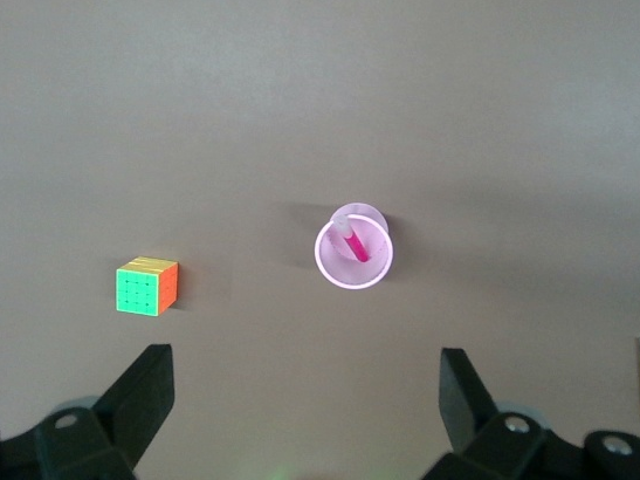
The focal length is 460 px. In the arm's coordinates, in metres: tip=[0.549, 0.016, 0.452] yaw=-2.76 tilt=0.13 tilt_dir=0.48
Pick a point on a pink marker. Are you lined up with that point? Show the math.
Pink marker: at (341, 221)
Spot straight below the gripper: (371, 215)
Gap right in the image ≈ -0.030 m
Gap up in the image ≈ 0.006 m
Image right, in the arm's axes = (cos(yaw), sin(yaw)) = (cos(-2.76), sin(-2.76)) = (-0.928, -0.372)
Image up, in the arm's axes = (-sin(yaw), cos(yaw)) = (0.372, -0.928)
Move = gap right * image right + gap up * image up = -0.030 * (-0.928, -0.372) + 0.006 * (0.372, -0.928) = (0.030, 0.006) m
New position = tip + move = (0.549, 0.016) + (0.030, 0.006) = (0.579, 0.022) m
Distance to move = sqrt(0.030^2 + 0.006^2) = 0.031 m
Lined up (within 0.02 m)? 0.031 >= 0.02, so no
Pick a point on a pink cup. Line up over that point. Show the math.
Pink cup: at (338, 264)
Spot straight below the gripper: (371, 215)
Gap right in the image ≈ -0.042 m
Gap up in the image ≈ -0.059 m
Image right, in the arm's axes = (cos(yaw), sin(yaw)) = (cos(-2.76), sin(-2.76)) = (-0.928, -0.372)
Image up, in the arm's axes = (-sin(yaw), cos(yaw)) = (0.372, -0.928)
Move = gap right * image right + gap up * image up = -0.042 * (-0.928, -0.372) + (-0.059) * (0.372, -0.928) = (0.017, 0.070) m
New position = tip + move = (0.549, 0.016) + (0.017, 0.070) = (0.566, 0.086) m
Distance to move = sqrt(0.017^2 + 0.070^2) = 0.072 m
Lined up to begin with (within 0.02 m)? 0.072 >= 0.02, so no
